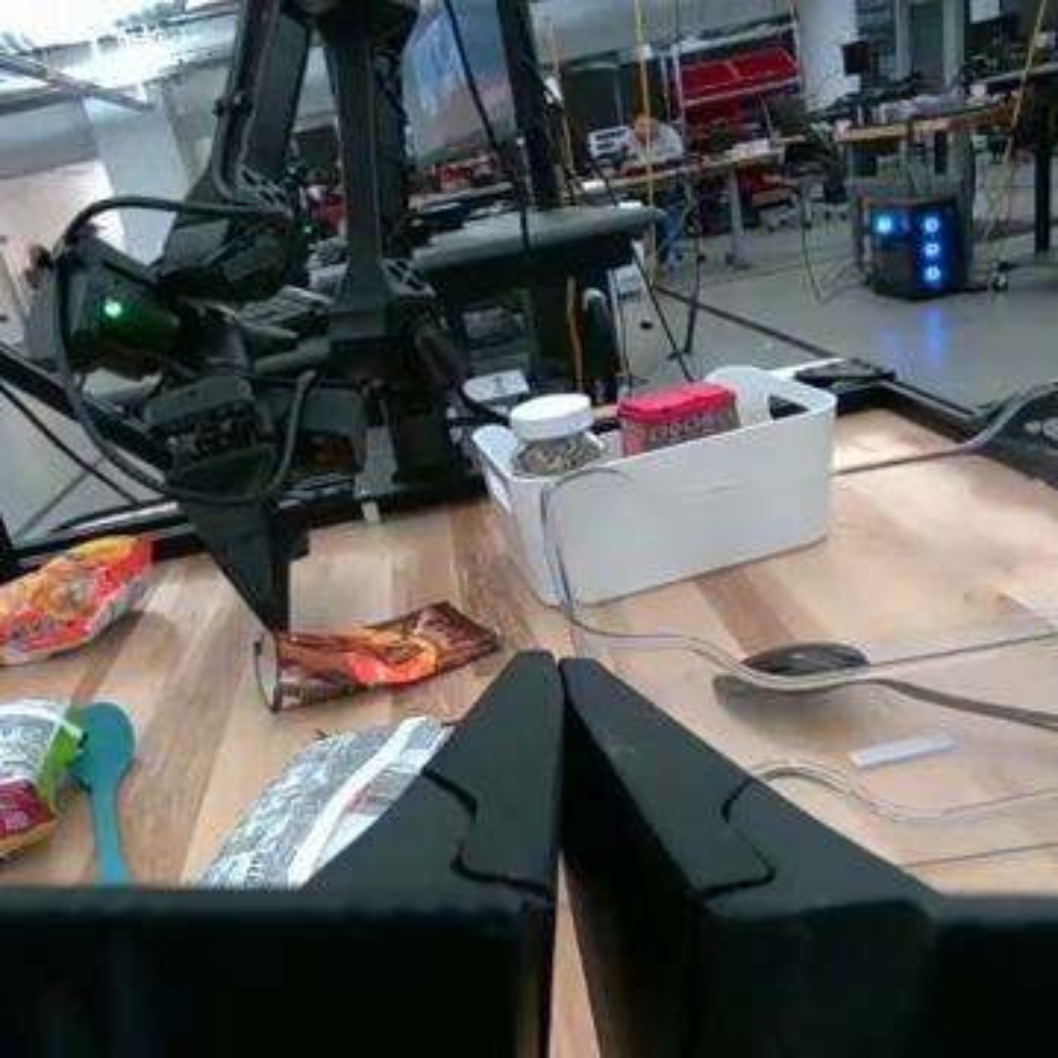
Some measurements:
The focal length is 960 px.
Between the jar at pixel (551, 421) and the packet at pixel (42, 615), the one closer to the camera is the jar.
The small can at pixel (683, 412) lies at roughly 23 inches from the camera.
